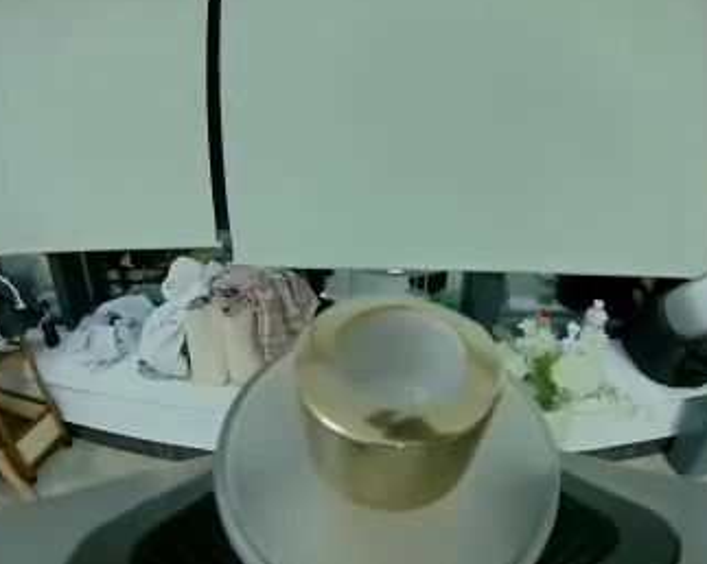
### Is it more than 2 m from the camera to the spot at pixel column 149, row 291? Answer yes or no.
no

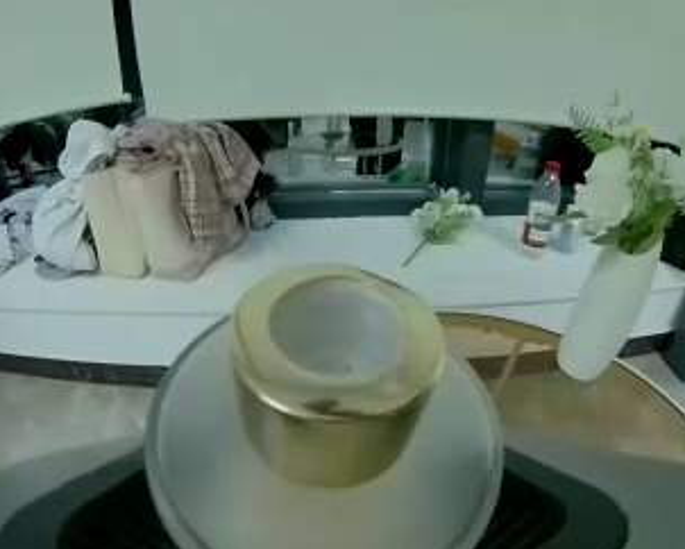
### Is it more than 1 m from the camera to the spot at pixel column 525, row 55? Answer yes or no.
no

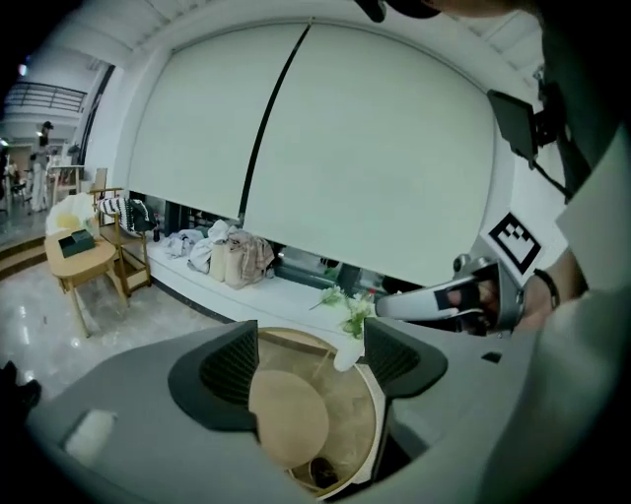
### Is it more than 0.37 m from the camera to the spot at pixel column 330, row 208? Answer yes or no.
yes

